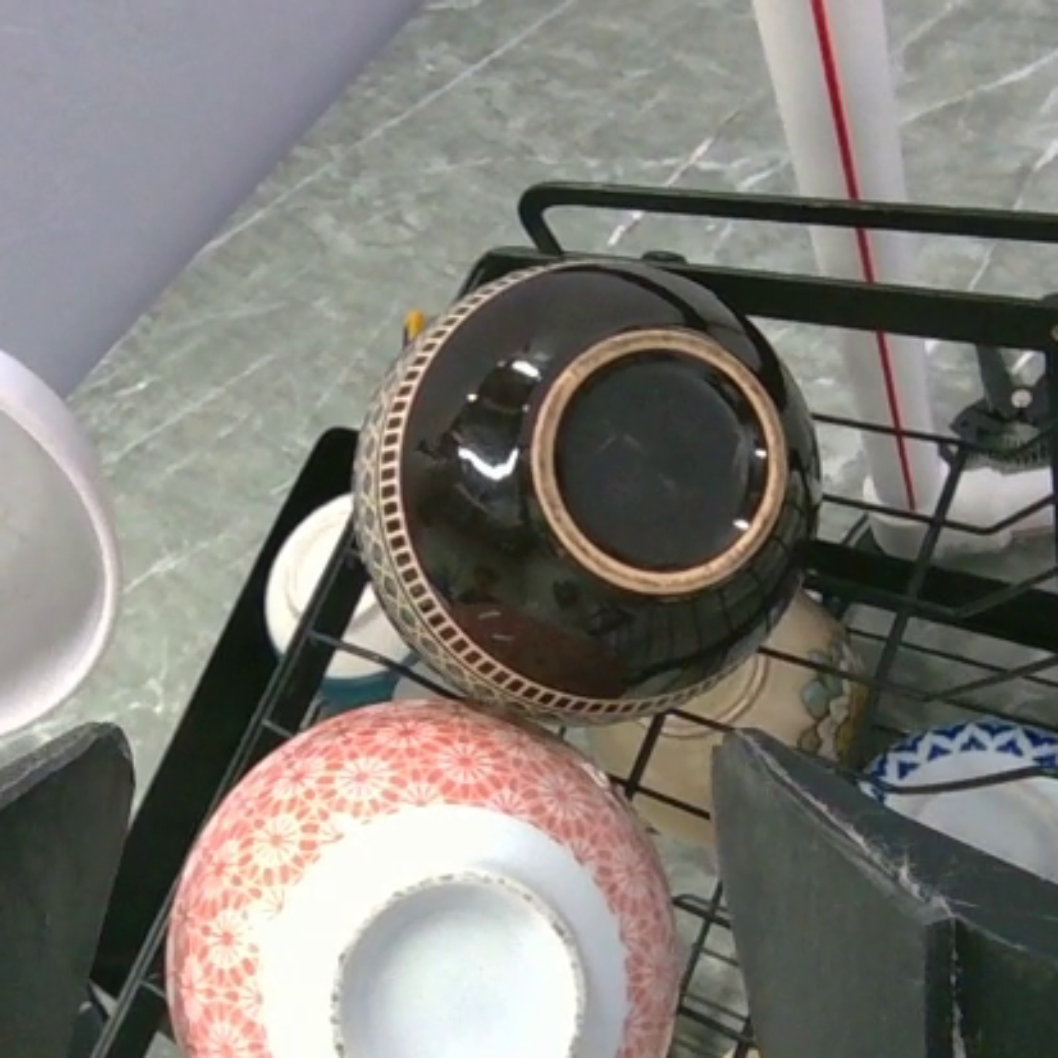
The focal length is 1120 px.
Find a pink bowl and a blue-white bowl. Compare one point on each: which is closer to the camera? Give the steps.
Pink bowl: pixel (423, 941), depth ≈ 20.3 cm
Blue-white bowl: pixel (1051, 826), depth ≈ 34.7 cm
Comparison: 20.3 < 34.7
Closer to the camera: pink bowl
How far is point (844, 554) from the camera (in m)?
0.424
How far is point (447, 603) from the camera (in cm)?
23.9
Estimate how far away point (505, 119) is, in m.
0.694
